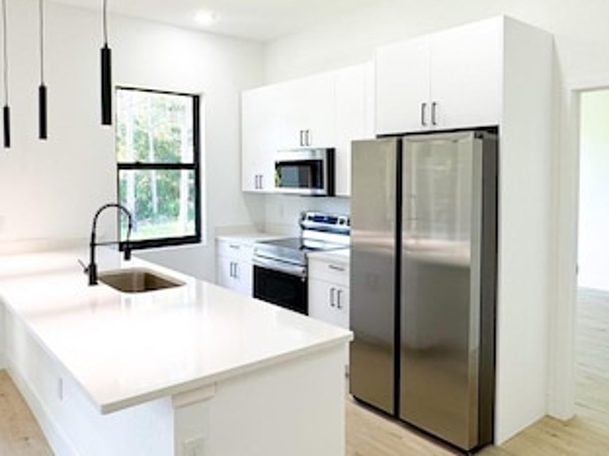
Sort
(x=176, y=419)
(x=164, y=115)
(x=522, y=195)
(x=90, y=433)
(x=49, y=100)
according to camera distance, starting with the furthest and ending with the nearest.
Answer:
(x=164, y=115), (x=49, y=100), (x=522, y=195), (x=90, y=433), (x=176, y=419)

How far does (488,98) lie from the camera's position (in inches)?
110

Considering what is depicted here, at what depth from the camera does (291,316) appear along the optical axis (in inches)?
89.9

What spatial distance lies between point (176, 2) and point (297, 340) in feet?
10.4

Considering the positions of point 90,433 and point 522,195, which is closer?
point 90,433

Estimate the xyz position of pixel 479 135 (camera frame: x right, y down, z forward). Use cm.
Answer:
(93, -51, 273)

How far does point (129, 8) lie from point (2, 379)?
10.0ft

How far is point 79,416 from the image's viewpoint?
2541 millimetres

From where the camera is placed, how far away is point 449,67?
9.70 ft

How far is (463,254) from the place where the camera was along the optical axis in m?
2.80

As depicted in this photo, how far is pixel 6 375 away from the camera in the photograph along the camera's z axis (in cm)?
392

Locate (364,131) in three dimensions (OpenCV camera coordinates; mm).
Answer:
(453, -759, 3921)

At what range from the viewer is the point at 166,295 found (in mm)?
2630

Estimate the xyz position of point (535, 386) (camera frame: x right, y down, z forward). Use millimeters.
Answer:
(1386, 940, 3211)

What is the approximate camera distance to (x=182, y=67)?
4.73 m

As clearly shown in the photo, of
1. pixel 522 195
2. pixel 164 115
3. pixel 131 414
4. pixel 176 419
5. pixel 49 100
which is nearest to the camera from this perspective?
pixel 176 419

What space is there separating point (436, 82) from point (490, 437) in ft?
6.72

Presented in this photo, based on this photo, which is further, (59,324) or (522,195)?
(522,195)

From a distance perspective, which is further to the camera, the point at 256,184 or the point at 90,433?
the point at 256,184

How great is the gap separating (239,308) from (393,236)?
1.19 metres

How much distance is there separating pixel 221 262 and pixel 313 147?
153 centimetres

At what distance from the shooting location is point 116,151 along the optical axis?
4.42 m

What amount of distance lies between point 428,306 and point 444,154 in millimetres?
871
